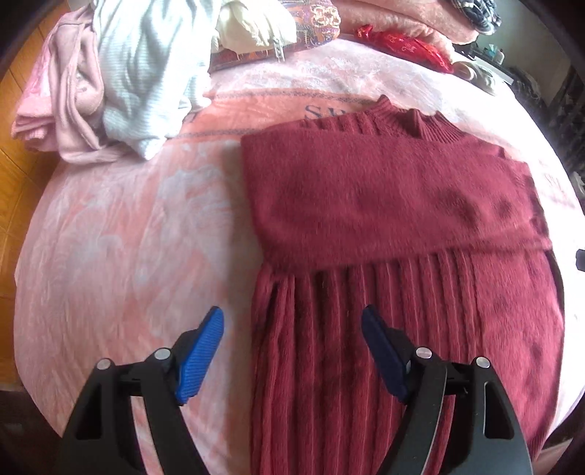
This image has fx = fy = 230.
The dark red fuzzy knit sweater at pixel [384, 197] is at a depth of 7.7 in.
The real-world distance between the dark red fuzzy knit sweater at pixel [384, 197] and pixel [316, 274] is approximately 3.8 in.
The depth of pixel [446, 213] is 7.5 in.
